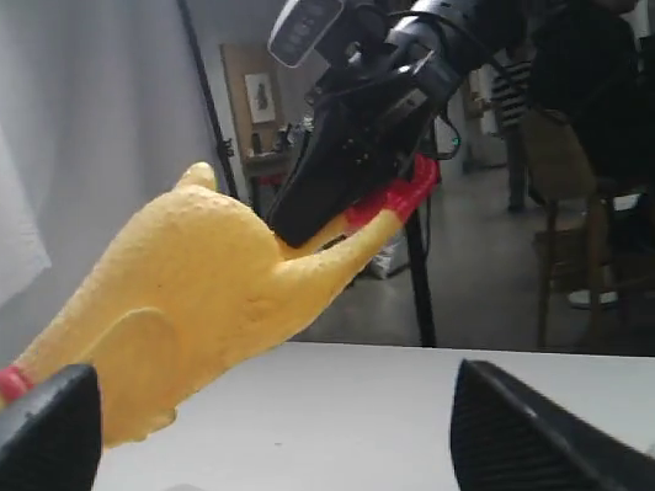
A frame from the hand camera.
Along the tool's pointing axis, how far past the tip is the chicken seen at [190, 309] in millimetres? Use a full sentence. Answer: Ignoring sideways offset, the chicken seen at [190, 309] is ahead of the fingertips along the gripper's axis by 136 mm.
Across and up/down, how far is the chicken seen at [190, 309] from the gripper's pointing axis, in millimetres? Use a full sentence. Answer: In the gripper frame, pointing the fingers straight at the chicken seen at [190, 309] calls for a shift of 37 mm left and 36 mm down.
